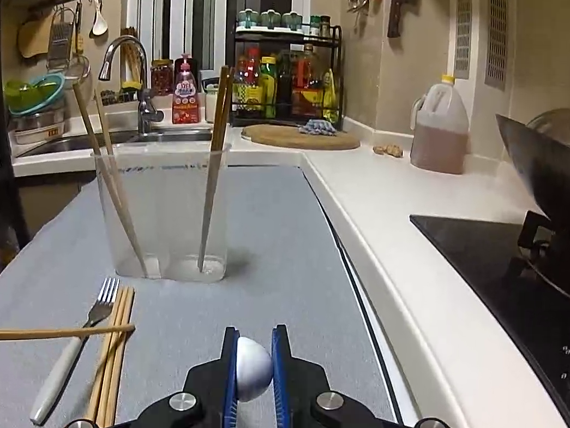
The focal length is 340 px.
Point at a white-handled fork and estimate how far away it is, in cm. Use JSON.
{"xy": [74, 352], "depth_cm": 28.1}
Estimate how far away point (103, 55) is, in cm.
111.3
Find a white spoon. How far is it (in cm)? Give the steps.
Position in the image: (253, 368)
Opposite edges: (254, 340), (254, 399)
Span in the image = 399 - 340 = 59 px
Physical span ~ 2.2 cm
Distance from the camera = focal length * physical span / span in the image = 340 * 2.2 / 59 = 12.7 cm
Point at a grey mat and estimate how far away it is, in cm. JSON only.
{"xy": [270, 248], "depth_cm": 46.2}
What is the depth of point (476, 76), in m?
0.64
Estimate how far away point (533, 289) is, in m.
0.28
